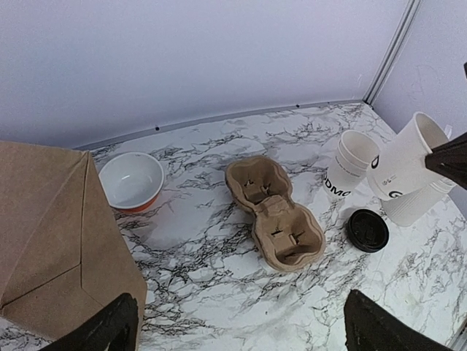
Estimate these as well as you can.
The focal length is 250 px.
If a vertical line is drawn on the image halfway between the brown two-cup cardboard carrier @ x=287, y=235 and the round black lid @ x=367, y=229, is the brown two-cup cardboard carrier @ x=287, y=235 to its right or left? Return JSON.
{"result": "left"}
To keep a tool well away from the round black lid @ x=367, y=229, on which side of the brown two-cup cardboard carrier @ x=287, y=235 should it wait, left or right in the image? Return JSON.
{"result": "left"}
